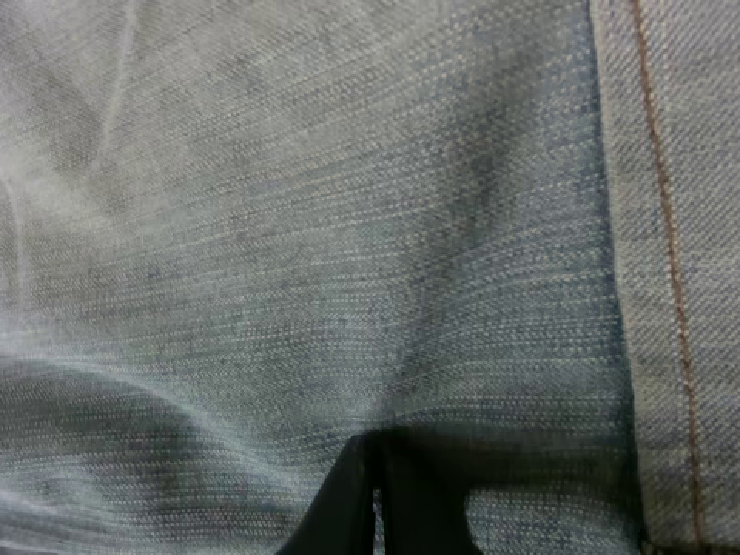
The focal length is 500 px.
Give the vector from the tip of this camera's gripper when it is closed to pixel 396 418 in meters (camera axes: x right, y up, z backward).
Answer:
(0.002, 0.007, -0.001)

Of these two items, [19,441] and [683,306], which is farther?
[19,441]

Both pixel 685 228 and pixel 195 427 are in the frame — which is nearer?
pixel 685 228

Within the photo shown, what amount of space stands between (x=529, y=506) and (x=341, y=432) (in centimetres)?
3.8

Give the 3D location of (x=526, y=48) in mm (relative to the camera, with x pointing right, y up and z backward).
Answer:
(22, 33, -70)

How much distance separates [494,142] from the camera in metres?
0.076

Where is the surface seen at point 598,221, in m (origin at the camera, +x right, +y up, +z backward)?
(0.033, 0.008, -0.071)

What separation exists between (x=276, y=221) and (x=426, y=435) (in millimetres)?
50

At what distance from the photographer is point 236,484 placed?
119 millimetres

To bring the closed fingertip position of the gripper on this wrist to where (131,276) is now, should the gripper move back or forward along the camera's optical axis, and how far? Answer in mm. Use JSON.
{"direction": "forward", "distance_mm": 21}

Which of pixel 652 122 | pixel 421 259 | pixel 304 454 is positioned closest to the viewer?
pixel 652 122

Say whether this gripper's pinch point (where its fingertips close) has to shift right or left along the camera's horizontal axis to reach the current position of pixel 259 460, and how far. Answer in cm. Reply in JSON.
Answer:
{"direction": "left", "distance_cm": 2.8}

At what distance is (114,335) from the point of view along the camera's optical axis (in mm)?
122

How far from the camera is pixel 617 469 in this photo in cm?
8.0

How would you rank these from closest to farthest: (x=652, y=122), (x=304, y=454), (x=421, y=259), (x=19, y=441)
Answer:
(x=652, y=122) → (x=421, y=259) → (x=304, y=454) → (x=19, y=441)

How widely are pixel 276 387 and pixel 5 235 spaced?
3.32 inches

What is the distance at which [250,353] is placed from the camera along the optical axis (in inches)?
4.21

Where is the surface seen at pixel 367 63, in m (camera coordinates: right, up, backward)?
(0.000, 0.034, -0.080)

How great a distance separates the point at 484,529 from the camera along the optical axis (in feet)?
0.306

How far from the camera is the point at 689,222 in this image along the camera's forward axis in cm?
6.6

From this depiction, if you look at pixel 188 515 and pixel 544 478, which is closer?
pixel 544 478

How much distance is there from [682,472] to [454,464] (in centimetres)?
3.8

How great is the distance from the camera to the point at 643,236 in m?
0.069

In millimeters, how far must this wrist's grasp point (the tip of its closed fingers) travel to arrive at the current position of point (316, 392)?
19

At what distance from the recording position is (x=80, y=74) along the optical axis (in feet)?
0.345

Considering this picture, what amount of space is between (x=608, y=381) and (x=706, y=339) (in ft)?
0.049
